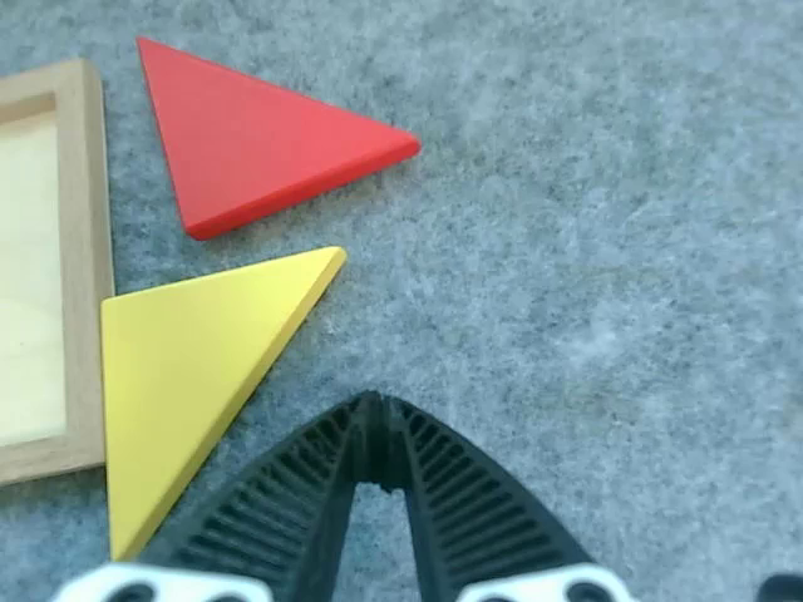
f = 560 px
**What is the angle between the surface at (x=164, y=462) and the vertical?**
about 88°

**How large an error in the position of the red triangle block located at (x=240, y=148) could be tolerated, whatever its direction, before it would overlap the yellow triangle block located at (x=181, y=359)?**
about 0.5 in

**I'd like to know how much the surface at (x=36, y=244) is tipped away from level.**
about 1°

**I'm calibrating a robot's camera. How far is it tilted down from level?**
about 74°

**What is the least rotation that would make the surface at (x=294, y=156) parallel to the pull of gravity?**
about 88°

